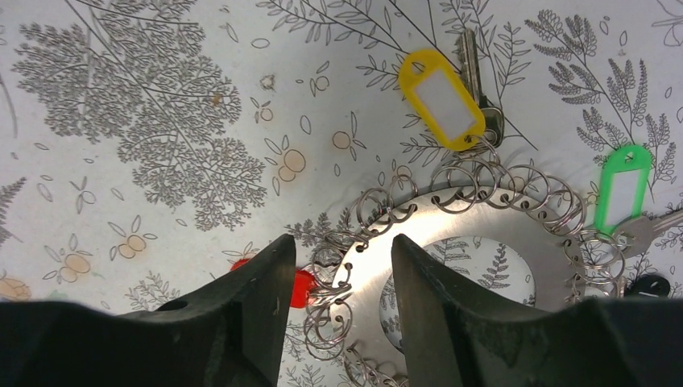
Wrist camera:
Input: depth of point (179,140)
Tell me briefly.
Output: It's about 6.3 inches away.
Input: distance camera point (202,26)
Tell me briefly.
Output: The depth is 5.6 inches.
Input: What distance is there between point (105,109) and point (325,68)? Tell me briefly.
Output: Around 4.0 inches.
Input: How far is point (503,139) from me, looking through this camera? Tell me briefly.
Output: Its depth is about 6.3 inches.
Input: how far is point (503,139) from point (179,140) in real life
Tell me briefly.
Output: roughly 5.9 inches
